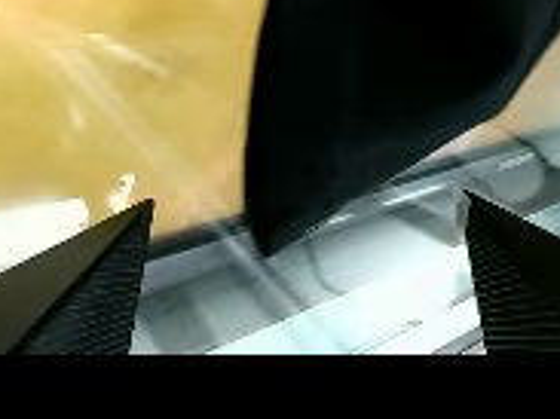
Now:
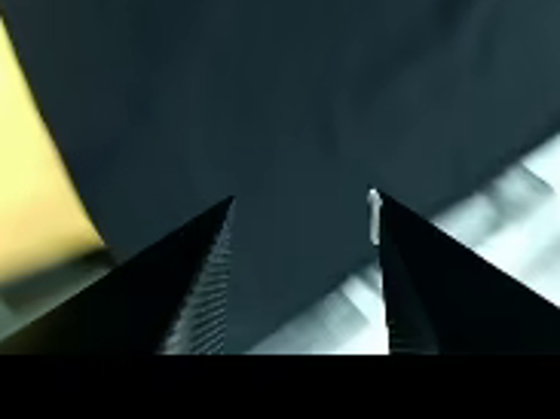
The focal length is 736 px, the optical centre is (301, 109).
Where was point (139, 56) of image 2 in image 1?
out of view
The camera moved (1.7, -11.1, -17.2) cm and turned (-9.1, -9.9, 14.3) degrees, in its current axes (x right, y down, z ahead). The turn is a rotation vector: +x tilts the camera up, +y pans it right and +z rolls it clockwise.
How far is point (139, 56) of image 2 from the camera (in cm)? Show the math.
Match in image 1: out of view, so can't triangulate
Estimated depth ≈ 23.6 cm
